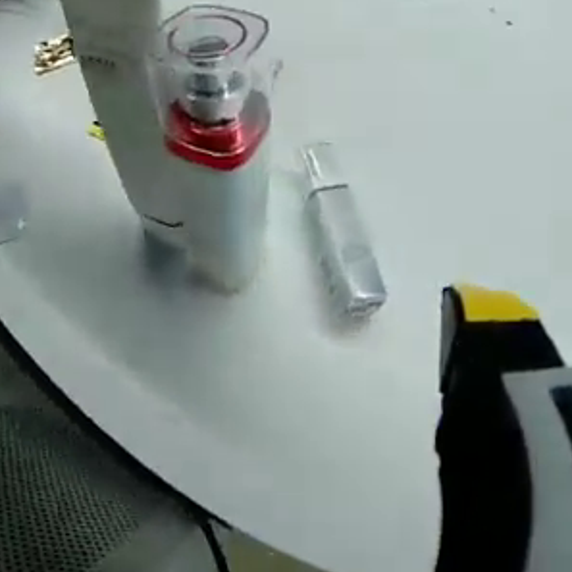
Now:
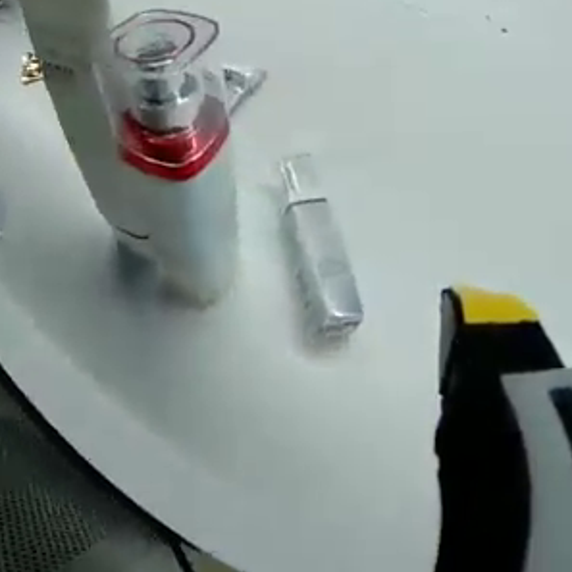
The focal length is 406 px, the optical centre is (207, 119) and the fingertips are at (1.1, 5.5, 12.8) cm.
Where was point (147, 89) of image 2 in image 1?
[197, 83]
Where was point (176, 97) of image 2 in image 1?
[224, 91]
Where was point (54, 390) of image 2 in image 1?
[83, 375]
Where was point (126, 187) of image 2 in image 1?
[168, 177]
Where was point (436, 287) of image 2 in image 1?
[439, 285]
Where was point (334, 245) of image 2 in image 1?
[356, 230]
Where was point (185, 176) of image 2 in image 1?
[231, 166]
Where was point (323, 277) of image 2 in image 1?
[346, 262]
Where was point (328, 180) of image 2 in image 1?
[347, 167]
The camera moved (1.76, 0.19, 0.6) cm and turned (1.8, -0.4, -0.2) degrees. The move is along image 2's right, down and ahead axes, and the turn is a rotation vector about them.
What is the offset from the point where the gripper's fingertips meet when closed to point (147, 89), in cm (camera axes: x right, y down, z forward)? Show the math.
Match in image 1: (197, 83)
Lens distortion: small
With the camera's turn undone = (197, 83) rotated by (-1.8, 0.4, 0.2) degrees = (200, 96)
Shift in x = 200 - 147 = 53 px
Pixels from centre = 200 - 207 = -7 px
Depth = (focal length * move right - pixels from centre * move ahead) / shift = (406 * 1.76 - (-7) * 0.6) / 53 = (714.56 - (-4.2)) / 53 = 718.76 / 53 = 13.6 cm
Right of the camera = (x - centre x) * depth / focal length = (147 - 207) * 13.6 / 406 = -2.0 cm
Down from the camera = (y - centre y) * depth / focal length = (89 - 119) * 13.6 / 406 = -1.0 cm
Offset = (right, down, depth) - fingertips = (-2.0, -1.0, 13.6) - (1.1, 5.5, 12.8) = (-3.1, -6.5, 0.8) cm
Between the fingers? no
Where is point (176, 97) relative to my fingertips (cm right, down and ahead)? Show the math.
Match in image 1: (224, 91)
Lens distortion: small
With the camera's turn undone = (224, 91) rotated by (-1.8, 0.4, 0.2) degrees = (227, 104)
Shift in x = 227 - 176 = 51 px
Pixels from centre = 227 - 207 = 20 px
Depth = (focal length * move right - pixels from centre * move ahead) / shift = (406 * 1.76 - 20 * 0.6) / 51 = (714.56 - 12) / 51 = 702.56 / 51 = 13.8 cm
Right of the camera = (x - centre x) * depth / focal length = (176 - 207) * 13.8 / 406 = -1.1 cm
Down from the camera = (y - centre y) * depth / focal length = (97 - 119) * 13.8 / 406 = -0.7 cm
Offset = (right, down, depth) - fingertips = (-1.1, -0.7, 13.8) - (1.1, 5.5, 12.8) = (-2.2, -6.2, 1.0) cm
Between the fingers? no
